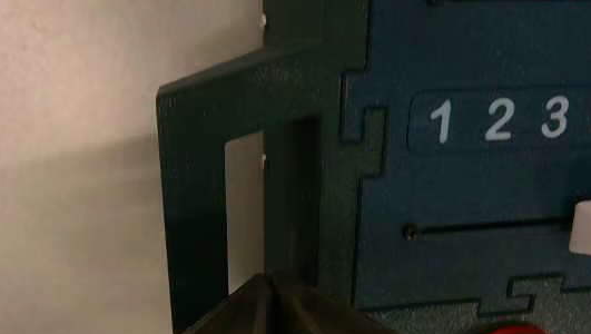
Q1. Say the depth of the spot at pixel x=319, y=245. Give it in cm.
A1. 12.0

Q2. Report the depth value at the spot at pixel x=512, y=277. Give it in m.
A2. 0.137

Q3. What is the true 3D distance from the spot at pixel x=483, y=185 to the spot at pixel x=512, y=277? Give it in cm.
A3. 3.0

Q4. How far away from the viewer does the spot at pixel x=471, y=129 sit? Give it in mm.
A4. 122

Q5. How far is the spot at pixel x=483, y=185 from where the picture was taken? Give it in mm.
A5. 127

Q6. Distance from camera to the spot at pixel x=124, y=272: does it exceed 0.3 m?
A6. No.

